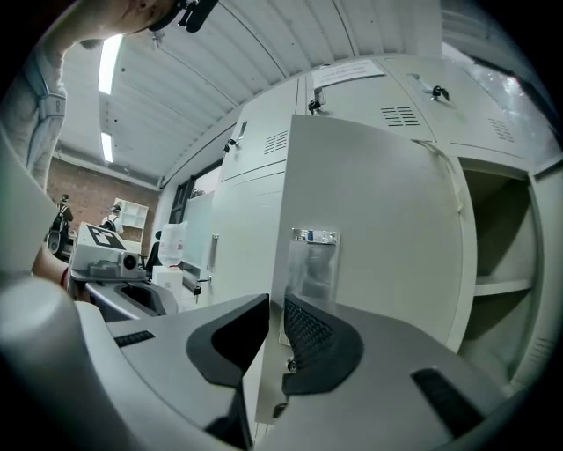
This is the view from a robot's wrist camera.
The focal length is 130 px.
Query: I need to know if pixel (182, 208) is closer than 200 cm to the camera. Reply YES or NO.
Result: NO
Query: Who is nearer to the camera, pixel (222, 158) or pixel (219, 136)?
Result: Pixel (219, 136)
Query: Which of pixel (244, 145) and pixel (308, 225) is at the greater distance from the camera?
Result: Pixel (244, 145)
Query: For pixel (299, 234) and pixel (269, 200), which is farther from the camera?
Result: Pixel (269, 200)
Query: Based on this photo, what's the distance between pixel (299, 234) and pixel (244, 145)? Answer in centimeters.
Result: 41.2 cm
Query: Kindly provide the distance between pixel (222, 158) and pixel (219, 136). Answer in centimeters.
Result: 53.4 cm
